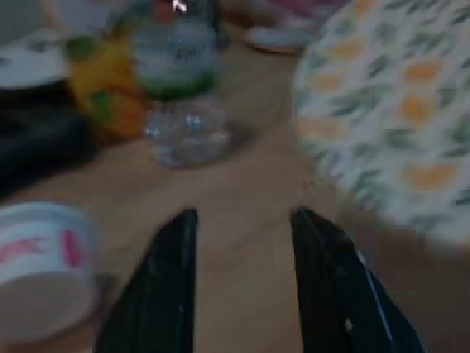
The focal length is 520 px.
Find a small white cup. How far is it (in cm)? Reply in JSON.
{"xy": [28, 268], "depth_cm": 22.1}
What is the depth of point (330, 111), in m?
0.207
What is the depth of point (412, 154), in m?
0.181
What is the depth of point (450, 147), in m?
0.178
